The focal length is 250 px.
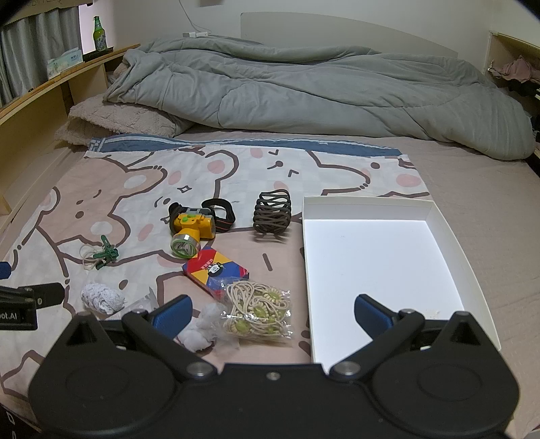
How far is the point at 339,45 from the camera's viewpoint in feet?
2.808

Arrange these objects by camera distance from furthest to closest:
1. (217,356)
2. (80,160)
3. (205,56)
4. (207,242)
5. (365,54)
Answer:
(365,54), (205,56), (80,160), (207,242), (217,356)

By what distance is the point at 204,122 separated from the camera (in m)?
0.729

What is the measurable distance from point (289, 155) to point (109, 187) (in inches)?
18.45

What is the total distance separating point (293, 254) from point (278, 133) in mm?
486

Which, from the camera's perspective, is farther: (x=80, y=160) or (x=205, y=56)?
(x=205, y=56)

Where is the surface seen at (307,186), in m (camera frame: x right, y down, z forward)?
(0.071, -0.105, 0.536)

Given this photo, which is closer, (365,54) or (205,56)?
(205,56)

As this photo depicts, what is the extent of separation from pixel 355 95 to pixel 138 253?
761mm

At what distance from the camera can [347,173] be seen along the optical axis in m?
0.566

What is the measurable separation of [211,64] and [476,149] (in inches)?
41.58

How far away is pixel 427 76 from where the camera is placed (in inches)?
30.90

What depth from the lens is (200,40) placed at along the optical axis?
75.5 centimetres

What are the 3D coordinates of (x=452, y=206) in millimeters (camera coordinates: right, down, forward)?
(445, -70, 515)

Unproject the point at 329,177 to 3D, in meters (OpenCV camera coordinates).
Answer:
(0.124, -0.130, 0.556)

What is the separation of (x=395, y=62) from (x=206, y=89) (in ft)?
2.599

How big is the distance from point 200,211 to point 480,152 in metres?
1.052

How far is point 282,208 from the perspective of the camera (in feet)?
1.413

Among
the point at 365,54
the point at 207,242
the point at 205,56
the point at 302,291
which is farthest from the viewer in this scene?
the point at 365,54

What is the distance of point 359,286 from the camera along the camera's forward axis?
0.363 meters

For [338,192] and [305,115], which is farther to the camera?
[305,115]

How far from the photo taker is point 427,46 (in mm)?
845

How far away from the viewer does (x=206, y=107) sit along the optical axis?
2.271 ft
